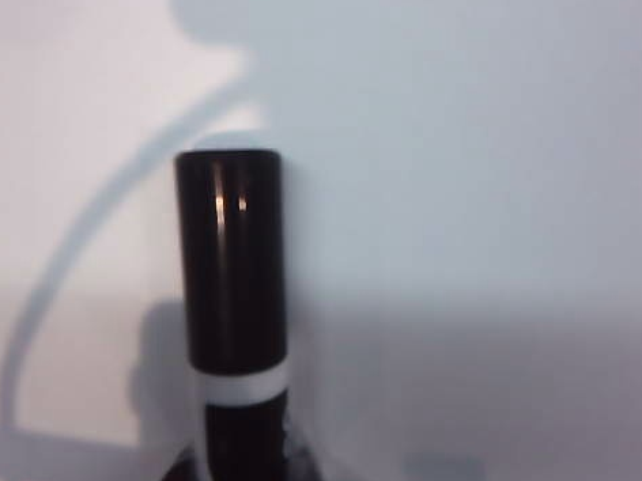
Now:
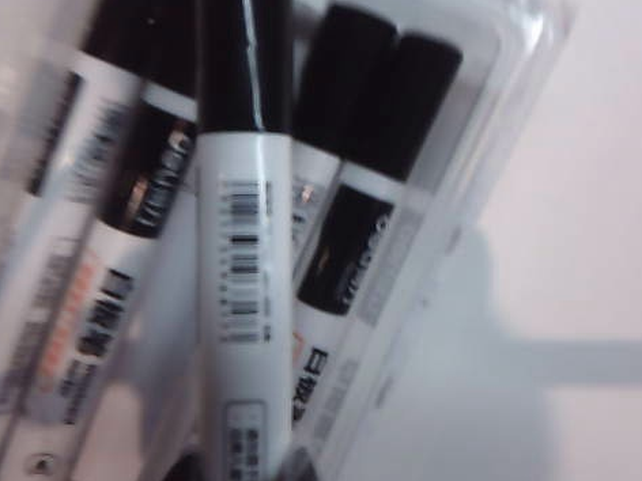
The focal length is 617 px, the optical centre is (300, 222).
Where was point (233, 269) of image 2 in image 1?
moved
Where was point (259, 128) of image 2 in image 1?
moved
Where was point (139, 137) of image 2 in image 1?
out of view
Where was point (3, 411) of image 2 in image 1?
out of view
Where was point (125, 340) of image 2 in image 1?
out of view
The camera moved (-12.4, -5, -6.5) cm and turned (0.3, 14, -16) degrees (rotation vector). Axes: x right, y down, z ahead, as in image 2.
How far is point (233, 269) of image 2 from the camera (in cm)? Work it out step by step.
Same point in image 1: it moved, so can't triangulate
Depth ~ 8.6 cm
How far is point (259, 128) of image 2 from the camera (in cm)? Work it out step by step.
Same point in image 1: it moved, so can't triangulate
Depth ~ 8.7 cm
